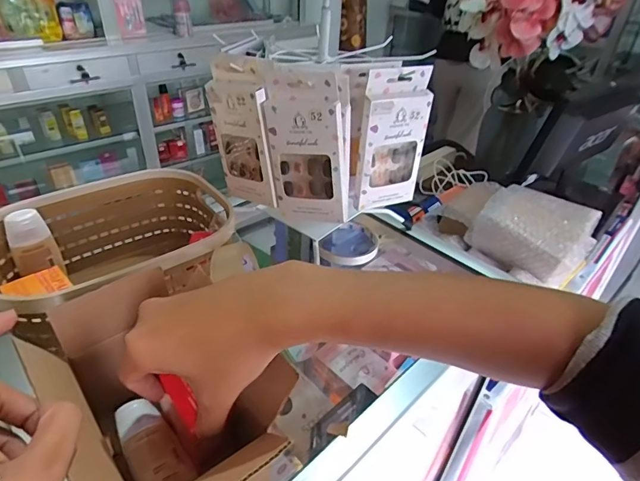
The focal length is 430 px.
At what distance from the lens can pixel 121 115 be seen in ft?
5.783

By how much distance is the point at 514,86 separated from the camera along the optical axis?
3.635 ft

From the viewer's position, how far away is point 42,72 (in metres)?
1.400

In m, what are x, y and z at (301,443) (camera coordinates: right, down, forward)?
(-0.024, 0.257, 0.545)

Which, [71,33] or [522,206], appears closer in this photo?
[522,206]

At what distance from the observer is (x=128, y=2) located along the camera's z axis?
163.2 centimetres

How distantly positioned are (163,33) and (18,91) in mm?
593

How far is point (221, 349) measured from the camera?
0.755 feet

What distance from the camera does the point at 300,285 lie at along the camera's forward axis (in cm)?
23.9

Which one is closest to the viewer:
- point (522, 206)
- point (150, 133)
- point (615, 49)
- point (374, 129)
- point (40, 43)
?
point (374, 129)

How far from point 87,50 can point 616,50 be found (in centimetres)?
166.4

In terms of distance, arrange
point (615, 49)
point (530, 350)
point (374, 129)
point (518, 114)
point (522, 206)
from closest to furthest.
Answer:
point (530, 350)
point (374, 129)
point (522, 206)
point (518, 114)
point (615, 49)

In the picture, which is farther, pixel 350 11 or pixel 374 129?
pixel 350 11

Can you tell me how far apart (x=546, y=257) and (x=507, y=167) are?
609 millimetres

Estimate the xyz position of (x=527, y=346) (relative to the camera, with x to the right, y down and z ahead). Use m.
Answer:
(0.119, 0.061, 0.247)

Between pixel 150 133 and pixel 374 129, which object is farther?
pixel 150 133

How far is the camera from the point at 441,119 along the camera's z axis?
2657mm

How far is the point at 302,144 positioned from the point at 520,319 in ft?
0.781

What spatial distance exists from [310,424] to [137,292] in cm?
33.6

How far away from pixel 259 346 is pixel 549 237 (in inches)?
24.10

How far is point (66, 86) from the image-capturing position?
145.6cm

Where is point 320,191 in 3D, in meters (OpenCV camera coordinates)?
(0.001, -0.048, 0.420)

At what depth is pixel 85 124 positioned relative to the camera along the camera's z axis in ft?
5.146
